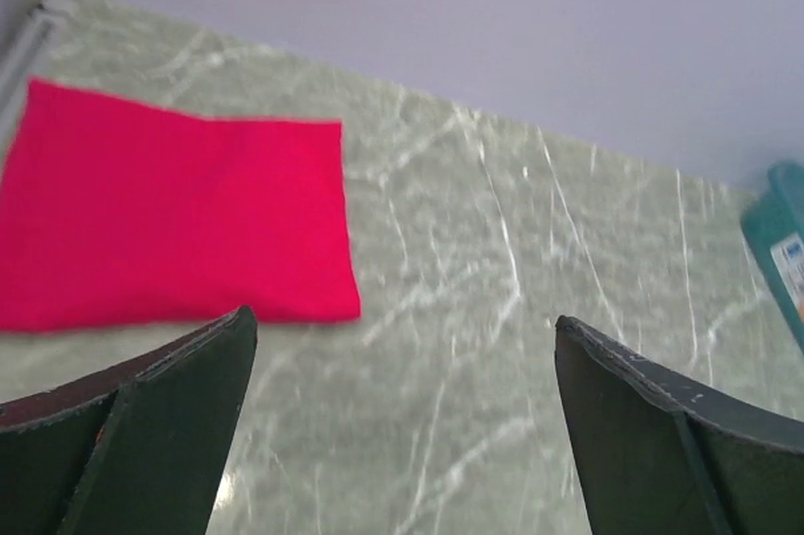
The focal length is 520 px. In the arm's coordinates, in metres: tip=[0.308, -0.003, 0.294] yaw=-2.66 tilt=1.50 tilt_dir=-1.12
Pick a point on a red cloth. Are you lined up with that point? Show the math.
Red cloth: pixel (147, 213)
Going straight down, the gripper lands at: (272, 498)
Gap right in the picture ≈ -0.140 m
Gap up in the picture ≈ 0.203 m
Picture right, in the arm's axes = (cos(yaw), sin(yaw)) = (cos(-2.66), sin(-2.66)) = (-0.886, -0.463)
Picture up, in the arm's axes = (-sin(yaw), cos(yaw)) = (0.463, -0.886)
Move = gap right · picture right + gap up · picture up = -0.140 · (-0.886, -0.463) + 0.203 · (0.463, -0.886) = (0.218, -0.115) m
Target = tip + move = (0.308, -0.003) + (0.218, -0.115) = (0.526, -0.118) m
Distance to move = √(0.218² + (-0.115)²) = 0.246 m
Lined up (within 0.02 m)? 0.246 ≥ 0.02, so no
